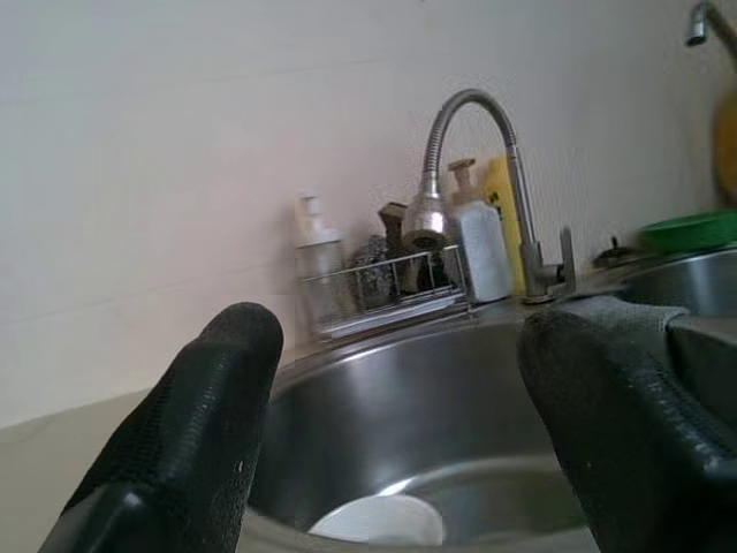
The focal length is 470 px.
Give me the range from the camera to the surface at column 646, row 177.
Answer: Approx. 80.9 centimetres.
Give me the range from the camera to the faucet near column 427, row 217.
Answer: Approx. 38.4 centimetres.
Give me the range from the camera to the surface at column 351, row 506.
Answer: Approx. 45.3 centimetres.
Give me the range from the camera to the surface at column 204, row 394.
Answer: Approx. 6.4 centimetres.
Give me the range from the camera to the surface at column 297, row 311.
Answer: Approx. 59.2 centimetres.
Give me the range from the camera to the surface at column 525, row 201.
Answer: Approx. 56.3 centimetres.
